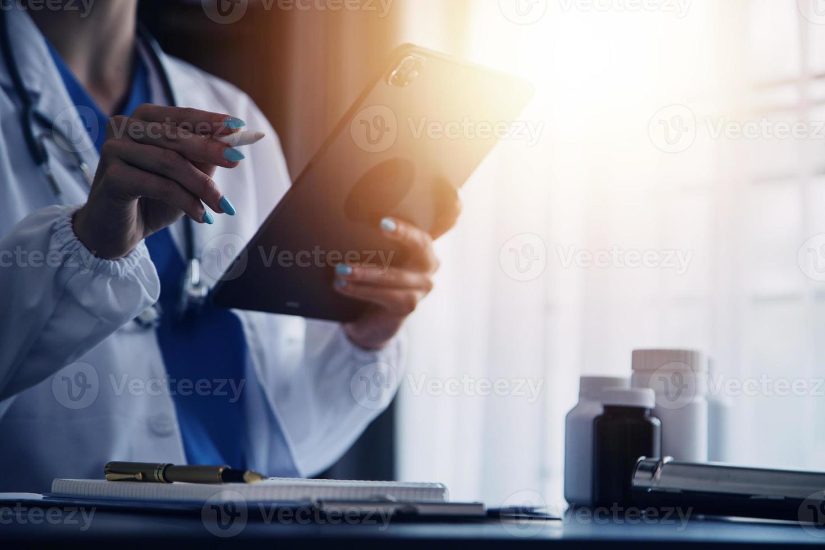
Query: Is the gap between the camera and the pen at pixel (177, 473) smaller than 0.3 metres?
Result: Nope.
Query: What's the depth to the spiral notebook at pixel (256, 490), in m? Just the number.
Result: 0.521
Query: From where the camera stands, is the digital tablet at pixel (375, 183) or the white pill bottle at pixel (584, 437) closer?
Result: white pill bottle
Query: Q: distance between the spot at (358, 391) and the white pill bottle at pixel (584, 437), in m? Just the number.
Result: 0.363
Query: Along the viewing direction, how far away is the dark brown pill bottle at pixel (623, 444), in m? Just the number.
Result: 0.700
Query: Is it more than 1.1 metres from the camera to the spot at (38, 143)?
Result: Nope.
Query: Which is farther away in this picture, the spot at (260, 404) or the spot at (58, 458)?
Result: spot at (260, 404)
